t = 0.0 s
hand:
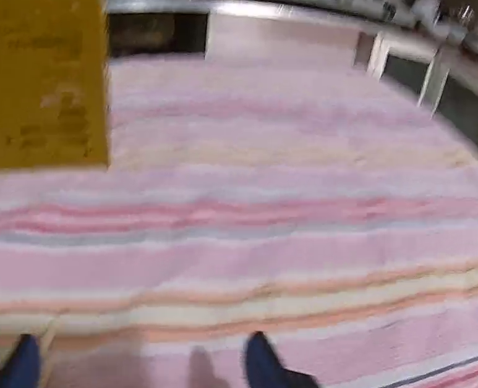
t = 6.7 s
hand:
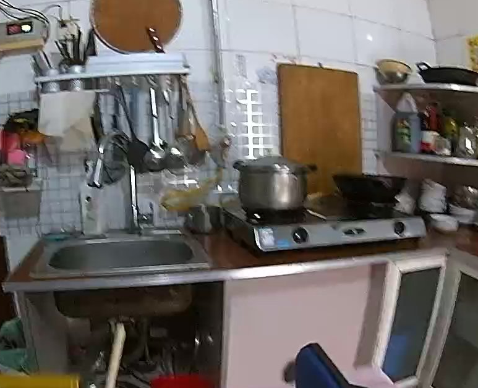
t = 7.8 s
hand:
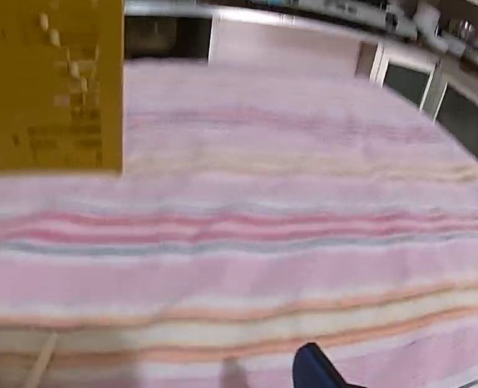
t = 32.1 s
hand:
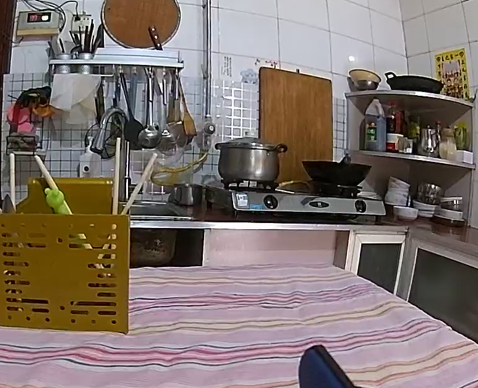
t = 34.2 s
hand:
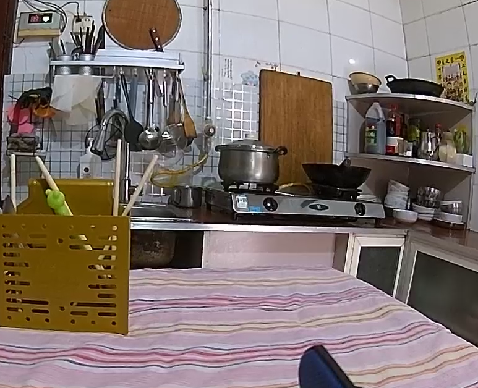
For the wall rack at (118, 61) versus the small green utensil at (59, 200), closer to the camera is the small green utensil.
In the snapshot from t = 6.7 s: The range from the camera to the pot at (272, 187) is 124 centimeters.
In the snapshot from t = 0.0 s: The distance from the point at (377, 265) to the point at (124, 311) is 15 centimeters.
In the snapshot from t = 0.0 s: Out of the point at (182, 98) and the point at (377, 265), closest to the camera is the point at (377, 265).
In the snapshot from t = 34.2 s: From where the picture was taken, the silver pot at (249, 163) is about 146 centimeters away.
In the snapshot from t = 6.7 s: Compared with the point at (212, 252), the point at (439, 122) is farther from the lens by 51 centimeters.
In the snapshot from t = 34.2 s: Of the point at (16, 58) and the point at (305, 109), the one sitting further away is the point at (305, 109).
